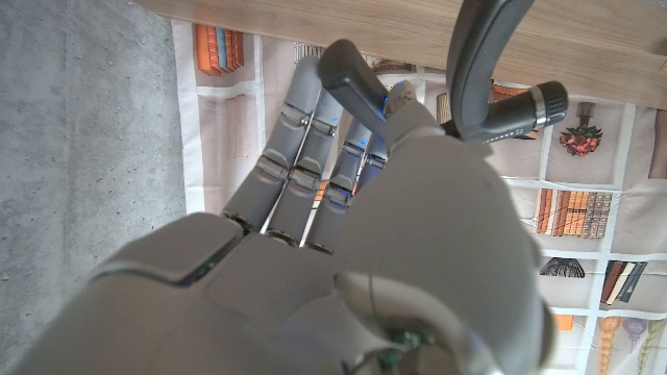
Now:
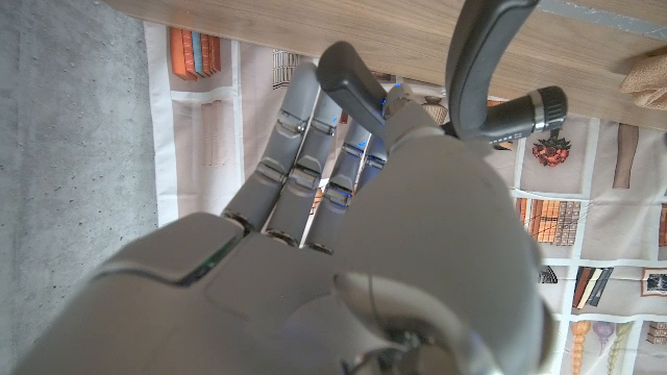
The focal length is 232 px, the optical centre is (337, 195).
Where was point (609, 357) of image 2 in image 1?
[639, 355]
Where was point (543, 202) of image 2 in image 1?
[570, 193]
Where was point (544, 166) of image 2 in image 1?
[572, 155]
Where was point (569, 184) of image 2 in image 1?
[600, 175]
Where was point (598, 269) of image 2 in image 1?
[630, 263]
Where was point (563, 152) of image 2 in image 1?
[593, 141]
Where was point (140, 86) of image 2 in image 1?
[168, 83]
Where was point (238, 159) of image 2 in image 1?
[260, 152]
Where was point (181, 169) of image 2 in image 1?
[207, 161]
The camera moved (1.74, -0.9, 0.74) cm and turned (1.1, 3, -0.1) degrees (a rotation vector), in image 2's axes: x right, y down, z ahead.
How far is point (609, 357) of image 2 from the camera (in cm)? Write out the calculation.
Match in image 1: (639, 355)
Lens distortion: small, but non-square pixels can throw off triangulation
Depth by eye ≈ 62.5 cm
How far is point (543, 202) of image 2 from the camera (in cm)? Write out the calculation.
Match in image 1: (570, 193)
Lens distortion: small
Corrected for the turn = (570, 193) rotated by (-1.1, -3, 0.1) degrees = (547, 198)
Shift in x = 547 - 543 = 4 px, too small to triangulate
Depth by eye ≈ 58.1 cm
